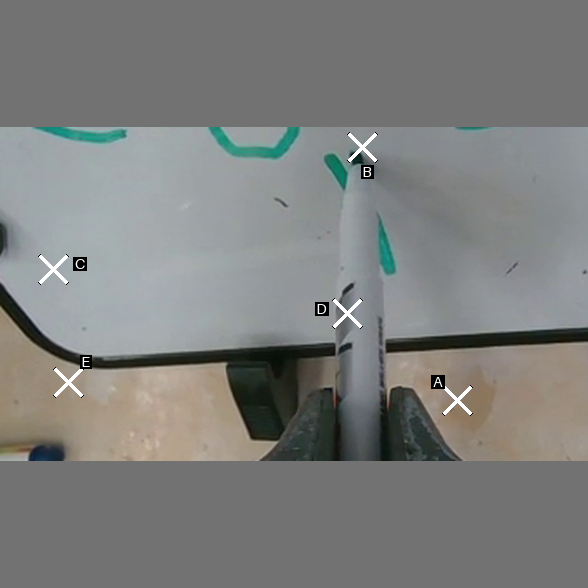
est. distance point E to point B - 16.1 cm
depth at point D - 14.5 cm
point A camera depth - 23.0 cm
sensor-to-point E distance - 27.7 cm
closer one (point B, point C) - point B
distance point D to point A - 10.0 cm
